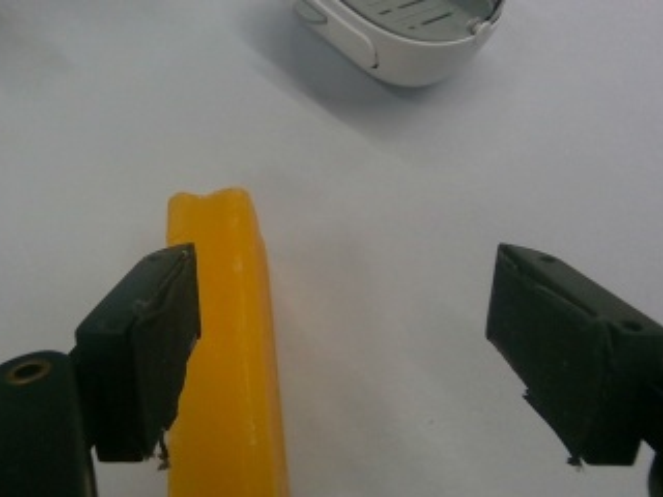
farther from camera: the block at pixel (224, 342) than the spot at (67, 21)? no
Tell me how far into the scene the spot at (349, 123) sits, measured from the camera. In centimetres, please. 24.6 cm
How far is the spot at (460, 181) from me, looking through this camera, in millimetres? 231 mm
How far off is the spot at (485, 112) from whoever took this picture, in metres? 0.248 m
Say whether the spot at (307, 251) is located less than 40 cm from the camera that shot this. yes
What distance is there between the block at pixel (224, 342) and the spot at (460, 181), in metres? 0.152 m
